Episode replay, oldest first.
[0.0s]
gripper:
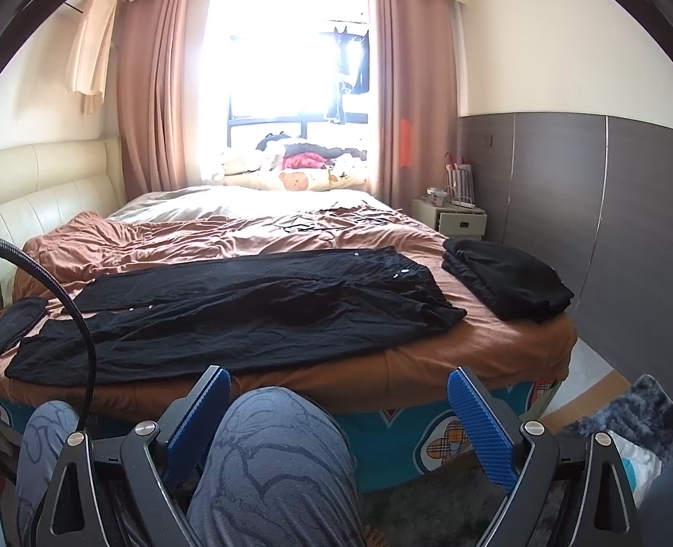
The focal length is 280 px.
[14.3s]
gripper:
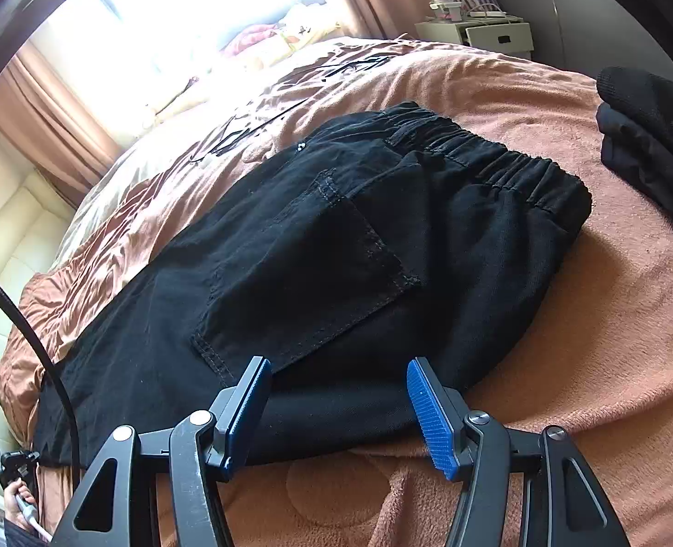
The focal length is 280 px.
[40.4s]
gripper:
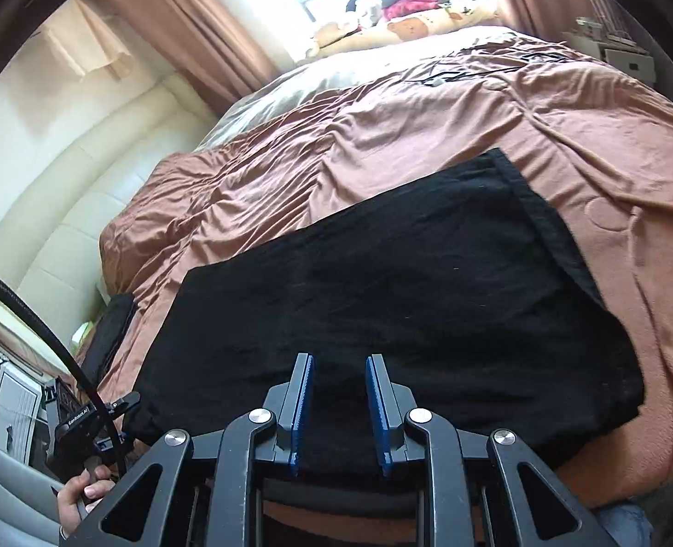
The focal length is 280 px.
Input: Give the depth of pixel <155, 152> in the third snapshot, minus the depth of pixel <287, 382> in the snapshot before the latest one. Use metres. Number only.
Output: 0.97
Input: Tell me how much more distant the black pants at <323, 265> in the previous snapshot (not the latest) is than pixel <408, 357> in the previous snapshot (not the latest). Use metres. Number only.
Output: 0.03
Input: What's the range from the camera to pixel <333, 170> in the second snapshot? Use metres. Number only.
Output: 0.21
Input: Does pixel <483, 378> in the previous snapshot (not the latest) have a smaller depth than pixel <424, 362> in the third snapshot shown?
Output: yes
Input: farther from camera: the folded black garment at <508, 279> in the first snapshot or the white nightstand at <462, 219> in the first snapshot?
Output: white nightstand
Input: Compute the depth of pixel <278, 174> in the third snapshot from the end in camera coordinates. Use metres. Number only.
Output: 1.94
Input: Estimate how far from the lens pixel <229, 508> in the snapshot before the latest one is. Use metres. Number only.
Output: 0.14
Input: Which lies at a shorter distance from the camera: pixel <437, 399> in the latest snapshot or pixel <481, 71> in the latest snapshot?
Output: pixel <437, 399> in the latest snapshot
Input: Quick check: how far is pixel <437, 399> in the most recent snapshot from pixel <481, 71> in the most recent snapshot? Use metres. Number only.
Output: 0.66
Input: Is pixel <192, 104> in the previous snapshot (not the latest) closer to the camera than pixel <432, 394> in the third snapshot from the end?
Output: no
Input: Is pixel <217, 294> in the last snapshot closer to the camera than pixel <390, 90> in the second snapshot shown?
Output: no
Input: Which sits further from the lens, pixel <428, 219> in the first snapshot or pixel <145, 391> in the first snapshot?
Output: pixel <428, 219> in the first snapshot
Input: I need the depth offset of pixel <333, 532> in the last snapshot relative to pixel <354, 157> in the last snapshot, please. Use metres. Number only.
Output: -0.32
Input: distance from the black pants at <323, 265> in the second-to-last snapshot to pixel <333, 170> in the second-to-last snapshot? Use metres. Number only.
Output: 0.09
